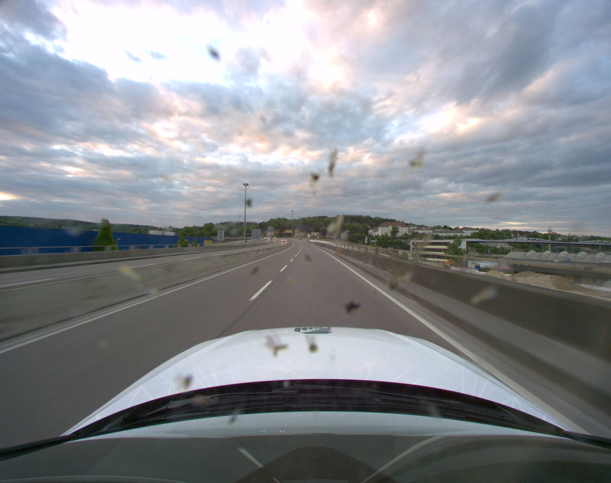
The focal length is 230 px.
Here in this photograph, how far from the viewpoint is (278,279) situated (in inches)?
367

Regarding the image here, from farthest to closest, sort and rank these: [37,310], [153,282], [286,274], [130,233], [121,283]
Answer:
1. [130,233]
2. [286,274]
3. [153,282]
4. [121,283]
5. [37,310]

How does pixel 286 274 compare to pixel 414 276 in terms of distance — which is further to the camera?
pixel 286 274

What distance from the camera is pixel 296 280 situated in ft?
29.5

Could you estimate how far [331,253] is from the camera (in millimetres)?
28059

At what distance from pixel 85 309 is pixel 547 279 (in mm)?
80313

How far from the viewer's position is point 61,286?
17.2ft

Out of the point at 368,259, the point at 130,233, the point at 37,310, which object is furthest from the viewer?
the point at 130,233

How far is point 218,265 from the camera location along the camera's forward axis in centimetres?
1378

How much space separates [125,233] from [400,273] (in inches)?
3318

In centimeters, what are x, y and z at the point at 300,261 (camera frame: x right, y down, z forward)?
(-73, 163, 1754)

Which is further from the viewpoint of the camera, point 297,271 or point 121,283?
point 297,271

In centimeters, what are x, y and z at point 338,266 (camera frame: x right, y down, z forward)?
(168, 155, 1352)

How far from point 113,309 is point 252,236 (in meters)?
74.6

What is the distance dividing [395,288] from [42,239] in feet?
218

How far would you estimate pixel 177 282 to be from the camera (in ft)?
28.1

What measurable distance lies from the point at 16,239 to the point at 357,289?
205ft

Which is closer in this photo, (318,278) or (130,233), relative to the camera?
(318,278)

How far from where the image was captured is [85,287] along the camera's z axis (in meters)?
5.78

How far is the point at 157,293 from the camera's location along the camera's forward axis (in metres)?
7.01

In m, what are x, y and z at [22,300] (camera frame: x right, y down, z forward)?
(-5.62, 1.16, 4.47)

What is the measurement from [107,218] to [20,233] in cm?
1627

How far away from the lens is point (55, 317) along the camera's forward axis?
453 cm
